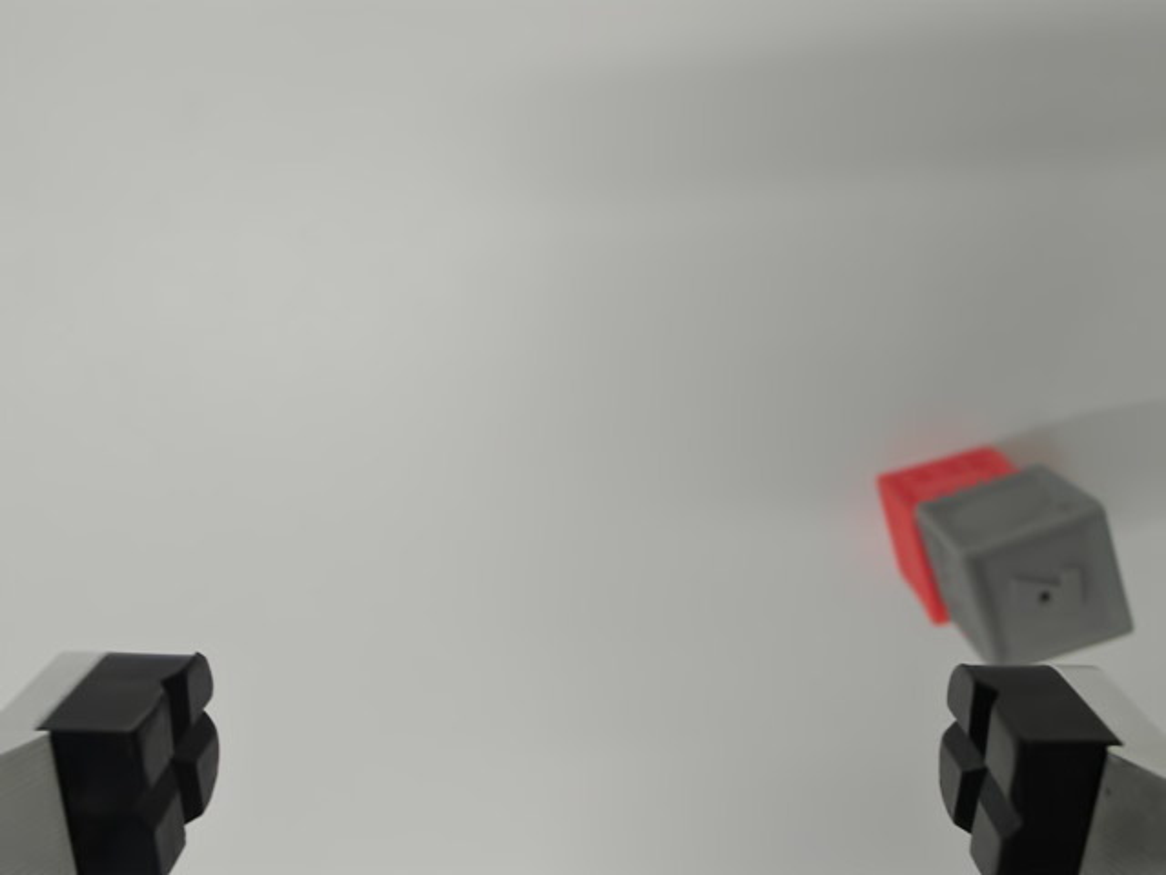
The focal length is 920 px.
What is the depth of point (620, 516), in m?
0.46
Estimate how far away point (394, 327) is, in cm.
43.8
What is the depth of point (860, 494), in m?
0.45
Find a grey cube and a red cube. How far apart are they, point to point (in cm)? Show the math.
Grey cube: at (1030, 567), depth ≈ 34.7 cm
Red cube: at (906, 516), depth ≈ 40.6 cm
Offset in the image plane ≈ 3.0 cm
Depth offset = 40.6 − 34.7 = 5.9 cm
Distance = √(offset in the image plane² + depth offset²) = √(3.0² + 5.9²) = 6.6 cm
